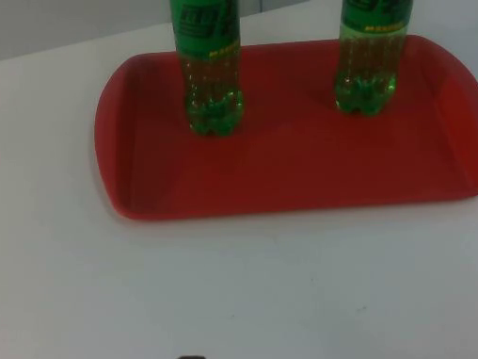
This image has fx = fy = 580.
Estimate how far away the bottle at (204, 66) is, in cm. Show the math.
Actual size ~ 5.3 cm
Edge pixels: (181, 68), (238, 65)
Size in the image = sqrt((238 - 181)**2 + (68 - 65)**2) = 57 px
Distance from the camera = focal length * actual size / size in the image = 580 * 5.3 / 57 = 53.9 cm
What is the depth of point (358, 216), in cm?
51.7
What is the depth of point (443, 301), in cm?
45.6
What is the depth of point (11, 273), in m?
0.493
